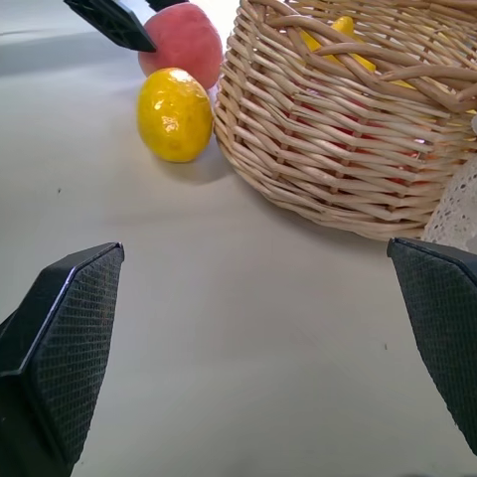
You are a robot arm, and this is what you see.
**Estimate the lemon located at [173, 103]'s real width, not how big it looks in the image.**
5.0 cm.

**Is the lemon located at [173, 103] farther from the camera than the wicker basket located at [350, 146], or is it the other way around?**
The lemon.

